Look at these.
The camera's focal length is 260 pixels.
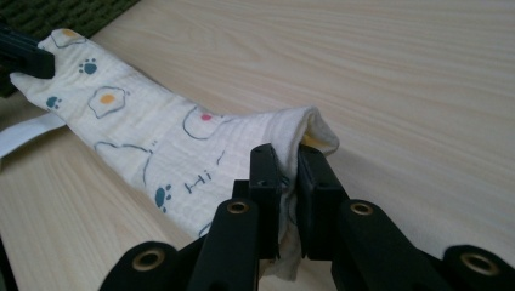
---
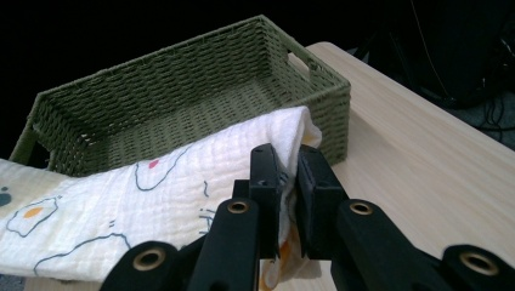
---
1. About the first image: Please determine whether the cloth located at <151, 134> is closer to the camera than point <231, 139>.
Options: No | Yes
No
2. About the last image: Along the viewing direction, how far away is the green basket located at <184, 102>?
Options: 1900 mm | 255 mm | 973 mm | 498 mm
498 mm
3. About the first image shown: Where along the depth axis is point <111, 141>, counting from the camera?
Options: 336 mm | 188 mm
188 mm
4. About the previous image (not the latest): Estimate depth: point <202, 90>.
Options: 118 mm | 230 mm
230 mm
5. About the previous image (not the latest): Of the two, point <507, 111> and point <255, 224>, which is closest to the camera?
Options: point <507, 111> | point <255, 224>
point <255, 224>
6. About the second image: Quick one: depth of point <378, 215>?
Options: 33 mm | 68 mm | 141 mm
68 mm
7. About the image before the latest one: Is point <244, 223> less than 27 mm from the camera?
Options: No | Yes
No
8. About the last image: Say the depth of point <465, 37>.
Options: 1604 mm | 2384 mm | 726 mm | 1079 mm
1079 mm
